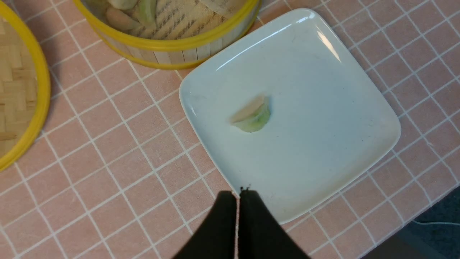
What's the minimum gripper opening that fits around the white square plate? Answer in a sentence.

The real-world width of the white square plate is close to 23.8 cm.

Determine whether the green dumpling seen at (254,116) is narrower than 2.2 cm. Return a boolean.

false

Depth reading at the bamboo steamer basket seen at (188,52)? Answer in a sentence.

Along the camera's viewing axis, the bamboo steamer basket seen at (188,52) is 40.8 cm out.

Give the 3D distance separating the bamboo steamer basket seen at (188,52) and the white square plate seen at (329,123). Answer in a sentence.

The white square plate seen at (329,123) lies at a distance from the bamboo steamer basket seen at (188,52) of about 21.0 cm.

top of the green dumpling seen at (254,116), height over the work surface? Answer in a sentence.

The top of the green dumpling seen at (254,116) is 2.4 cm above the work surface.

